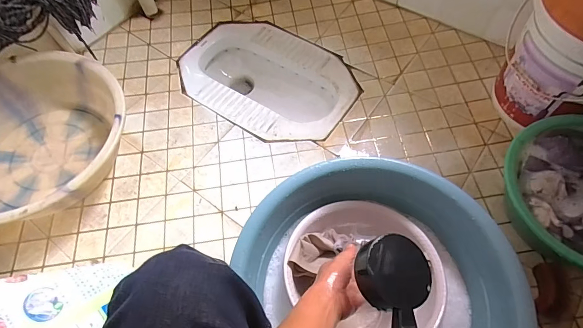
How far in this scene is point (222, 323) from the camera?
0.990 ft

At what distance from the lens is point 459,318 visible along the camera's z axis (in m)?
0.658

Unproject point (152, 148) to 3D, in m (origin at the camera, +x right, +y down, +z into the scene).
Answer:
(-0.391, -0.043, 0.979)

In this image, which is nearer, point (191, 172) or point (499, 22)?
point (191, 172)

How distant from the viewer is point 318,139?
97.6cm

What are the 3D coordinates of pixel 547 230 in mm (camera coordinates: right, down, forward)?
(503, 130, 681)

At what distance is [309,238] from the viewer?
69.2 cm

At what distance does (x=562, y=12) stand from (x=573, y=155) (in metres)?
0.325

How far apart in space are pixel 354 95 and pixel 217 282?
84.6cm

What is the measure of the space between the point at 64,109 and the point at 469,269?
1.169 metres

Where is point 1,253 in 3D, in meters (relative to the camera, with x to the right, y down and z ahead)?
(-0.709, 0.219, 0.848)

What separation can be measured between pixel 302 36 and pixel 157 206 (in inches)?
28.86

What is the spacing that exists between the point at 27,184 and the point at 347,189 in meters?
0.843

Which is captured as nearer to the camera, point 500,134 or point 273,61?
point 500,134

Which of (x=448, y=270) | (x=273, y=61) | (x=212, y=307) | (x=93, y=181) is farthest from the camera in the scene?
(x=273, y=61)

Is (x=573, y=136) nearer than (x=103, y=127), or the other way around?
(x=573, y=136)

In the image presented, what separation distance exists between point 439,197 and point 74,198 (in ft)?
2.839

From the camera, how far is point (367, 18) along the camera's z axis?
1.214 meters

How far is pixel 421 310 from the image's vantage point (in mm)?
622

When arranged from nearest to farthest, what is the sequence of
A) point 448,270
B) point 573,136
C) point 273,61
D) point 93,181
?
point 448,270 < point 573,136 < point 93,181 < point 273,61

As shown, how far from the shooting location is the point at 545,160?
30.26 inches

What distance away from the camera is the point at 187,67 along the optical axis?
1.148m

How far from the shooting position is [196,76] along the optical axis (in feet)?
3.683
